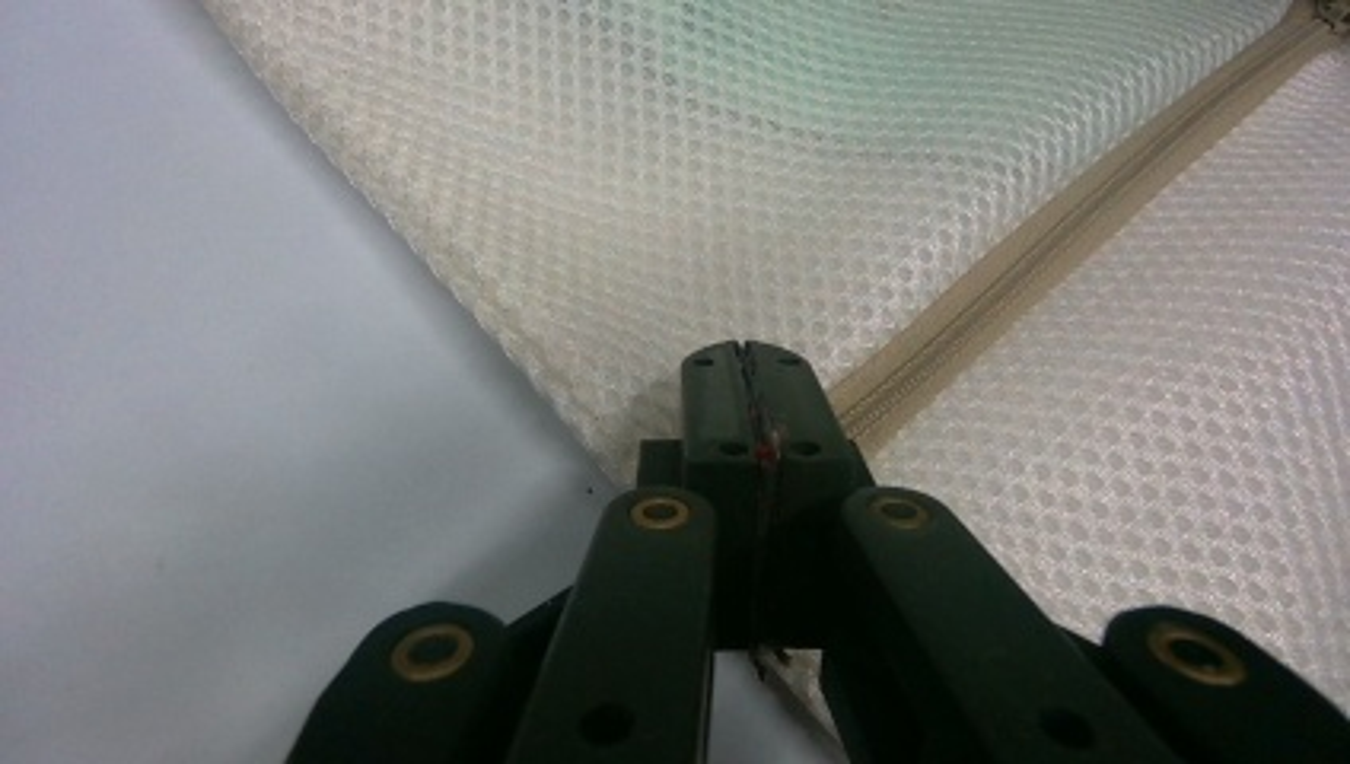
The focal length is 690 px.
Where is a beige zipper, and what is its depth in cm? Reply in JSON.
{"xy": [1020, 278], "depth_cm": 12.5}
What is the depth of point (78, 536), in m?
0.098
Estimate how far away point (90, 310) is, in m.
0.113
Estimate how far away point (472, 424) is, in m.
0.112
